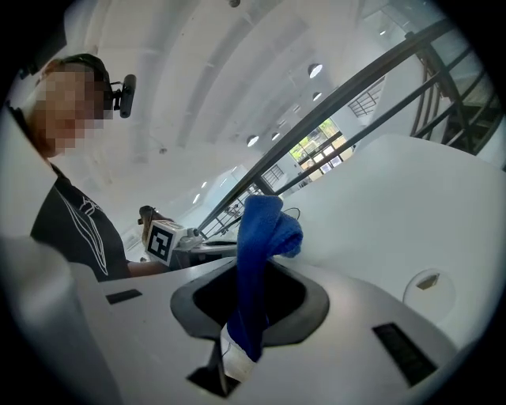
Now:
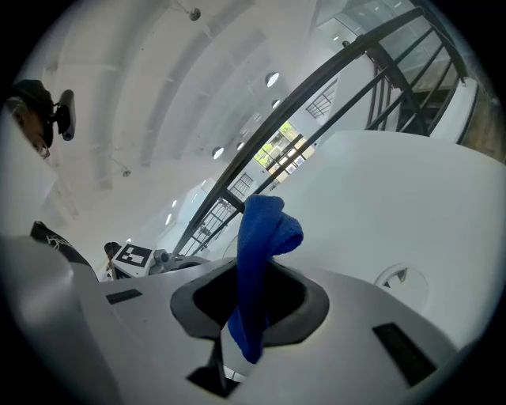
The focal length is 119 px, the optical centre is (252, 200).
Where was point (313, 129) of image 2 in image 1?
[354, 129]
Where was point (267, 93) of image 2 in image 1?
[309, 85]
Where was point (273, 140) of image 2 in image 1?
[309, 134]
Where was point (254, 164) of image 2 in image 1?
[286, 157]
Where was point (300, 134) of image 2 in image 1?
[340, 132]
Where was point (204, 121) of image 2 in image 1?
[242, 108]
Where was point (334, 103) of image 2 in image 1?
[378, 104]
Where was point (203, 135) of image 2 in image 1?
[240, 122]
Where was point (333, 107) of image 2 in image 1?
[377, 109]
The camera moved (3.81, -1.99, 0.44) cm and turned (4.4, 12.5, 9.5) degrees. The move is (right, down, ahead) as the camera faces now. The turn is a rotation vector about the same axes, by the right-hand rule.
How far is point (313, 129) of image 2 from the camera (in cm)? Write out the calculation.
Match in image 1: (354, 129)
Lens distortion: too large to triangulate
Depth ≈ 615.4 cm
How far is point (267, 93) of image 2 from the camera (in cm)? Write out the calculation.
Match in image 1: (309, 85)
Lens distortion: too large to triangulate
Depth ≈ 489.6 cm
